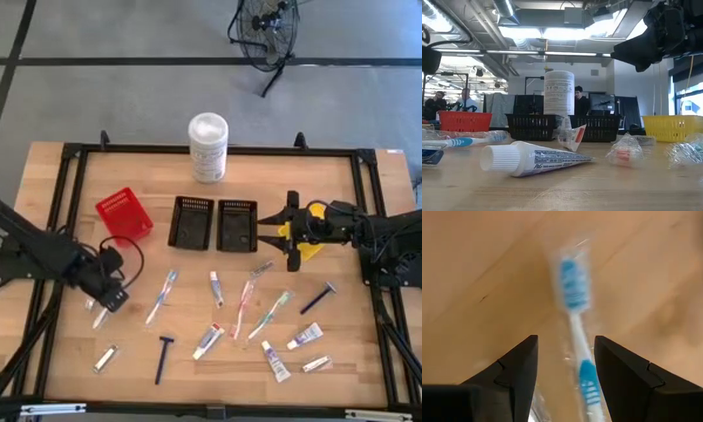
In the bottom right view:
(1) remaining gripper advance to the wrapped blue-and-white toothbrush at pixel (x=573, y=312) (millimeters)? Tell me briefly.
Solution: Roughly 30 millimeters ahead of the tips.
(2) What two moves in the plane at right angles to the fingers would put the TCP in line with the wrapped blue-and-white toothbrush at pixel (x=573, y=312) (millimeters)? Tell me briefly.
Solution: About 8 millimeters right and 6 millimeters up.
